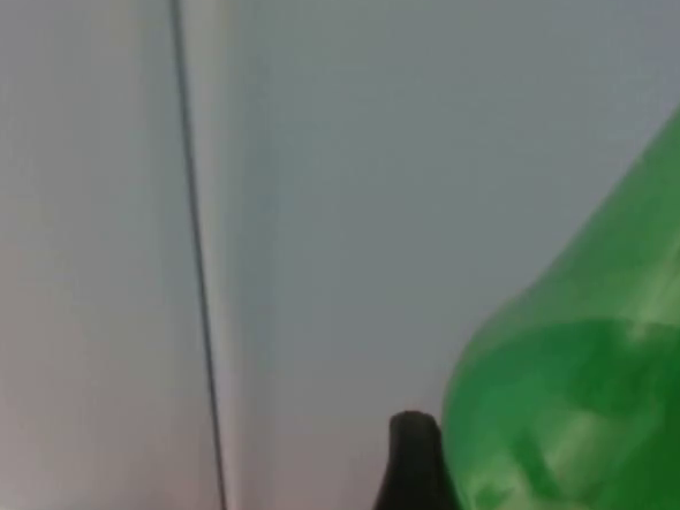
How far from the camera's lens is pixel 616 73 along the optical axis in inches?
8.35

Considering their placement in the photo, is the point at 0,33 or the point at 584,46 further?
the point at 0,33

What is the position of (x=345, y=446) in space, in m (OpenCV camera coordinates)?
(0.002, 0.089, 0.324)

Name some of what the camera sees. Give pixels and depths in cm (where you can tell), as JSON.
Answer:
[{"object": "grey partition wall", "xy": [365, 146], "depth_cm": 24.5}, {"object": "green bottle", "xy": [590, 377]}]

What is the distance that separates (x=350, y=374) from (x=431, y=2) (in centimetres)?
15.5

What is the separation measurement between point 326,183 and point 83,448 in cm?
22.3

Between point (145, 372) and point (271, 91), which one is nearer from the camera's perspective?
point (271, 91)

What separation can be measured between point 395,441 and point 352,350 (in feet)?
0.621

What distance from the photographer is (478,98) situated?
0.226 meters

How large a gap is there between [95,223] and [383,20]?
0.482 ft

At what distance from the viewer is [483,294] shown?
26.1 centimetres

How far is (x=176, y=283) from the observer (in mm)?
298

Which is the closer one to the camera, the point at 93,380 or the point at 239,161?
the point at 239,161

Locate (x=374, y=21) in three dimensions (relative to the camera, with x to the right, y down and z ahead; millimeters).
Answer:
(11, -73, 221)

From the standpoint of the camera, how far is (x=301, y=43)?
0.230 m

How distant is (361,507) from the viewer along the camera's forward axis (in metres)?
0.345

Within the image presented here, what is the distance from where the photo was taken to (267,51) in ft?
0.768

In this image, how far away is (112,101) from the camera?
260 millimetres
